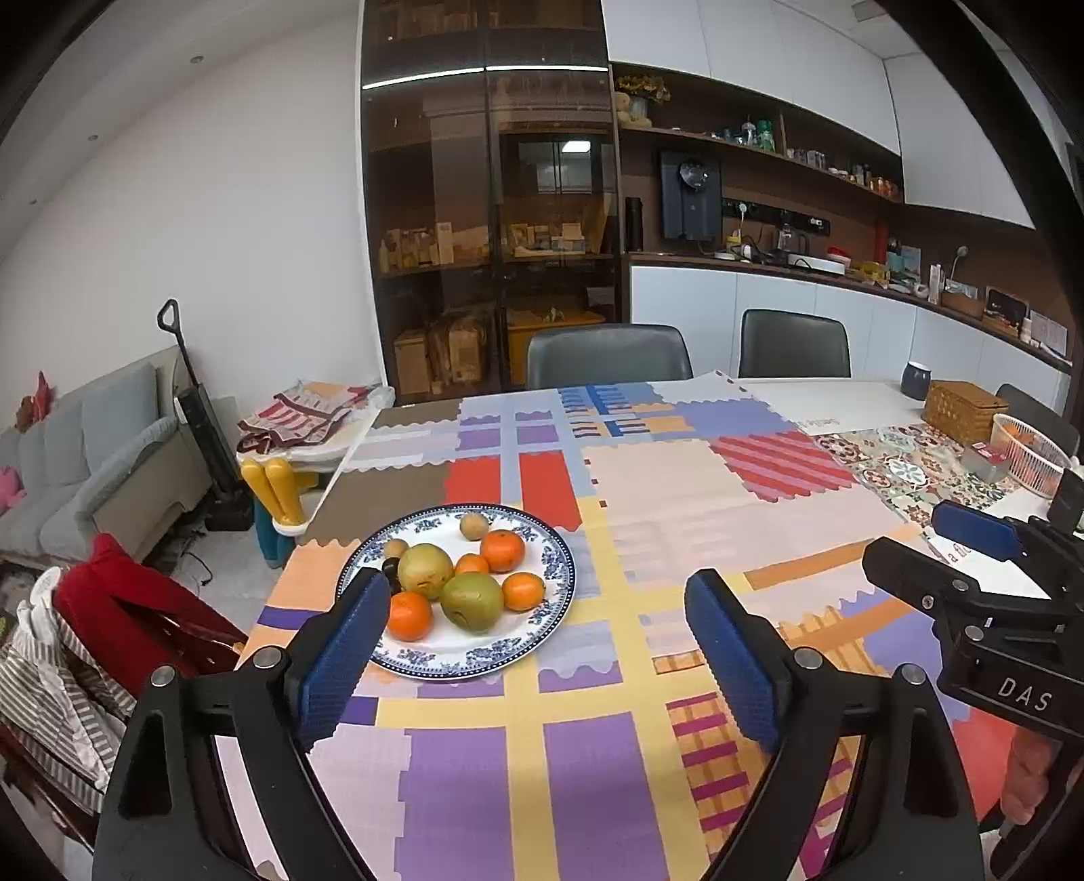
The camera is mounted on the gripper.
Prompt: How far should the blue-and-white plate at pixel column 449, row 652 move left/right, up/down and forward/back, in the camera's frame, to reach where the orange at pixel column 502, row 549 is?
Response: Right: 3.6 centimetres / up: 6.8 centimetres / forward: 7.2 centimetres

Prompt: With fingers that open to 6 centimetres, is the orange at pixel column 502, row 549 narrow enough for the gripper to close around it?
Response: Yes

